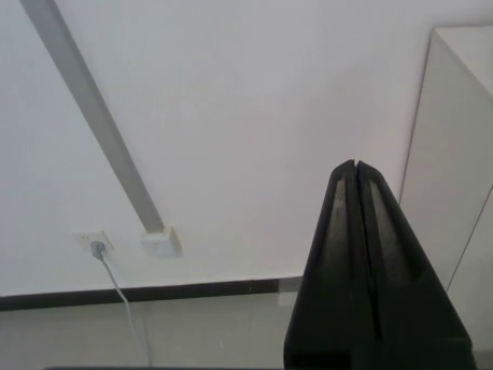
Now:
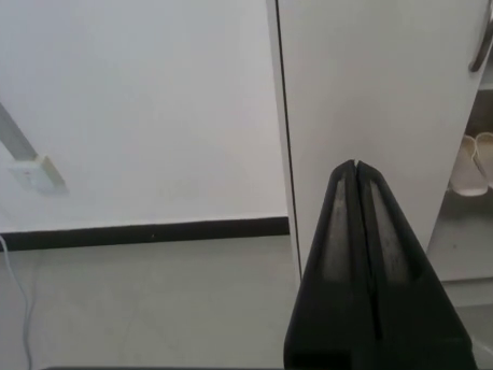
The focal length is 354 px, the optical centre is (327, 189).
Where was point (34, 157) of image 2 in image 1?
[162, 229]
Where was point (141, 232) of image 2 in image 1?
[243, 286]
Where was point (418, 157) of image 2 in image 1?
out of view
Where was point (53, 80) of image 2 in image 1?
[199, 170]
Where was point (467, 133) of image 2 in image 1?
out of view
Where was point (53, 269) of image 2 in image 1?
[162, 321]
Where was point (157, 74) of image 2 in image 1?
[295, 164]
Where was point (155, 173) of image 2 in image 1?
[269, 239]
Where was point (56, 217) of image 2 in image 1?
[167, 275]
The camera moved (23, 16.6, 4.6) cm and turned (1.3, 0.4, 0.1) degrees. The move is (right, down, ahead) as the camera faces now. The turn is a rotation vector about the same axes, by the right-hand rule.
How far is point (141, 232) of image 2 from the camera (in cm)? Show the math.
Match in image 1: (243, 286)
Lens distortion: small
Without the rotation = (243, 286) rotated by (-1.3, -0.4, -0.1) degrees = (240, 295)
Shift in x = 240 - 141 = 99 px
Pixels from centre = 240 - 327 = -87 px
Depth = (focal length × move right - pixels from centre × move ahead) / shift = (354 × 23 - (-87) × 4.6) / 99 = (8142 - (-400.2)) / 99 = 8542.2 / 99 = 86.3 cm
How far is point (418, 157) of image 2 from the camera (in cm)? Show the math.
Match in image 1: out of view, so can't triangulate
Depth by eye ≈ 45.4 cm
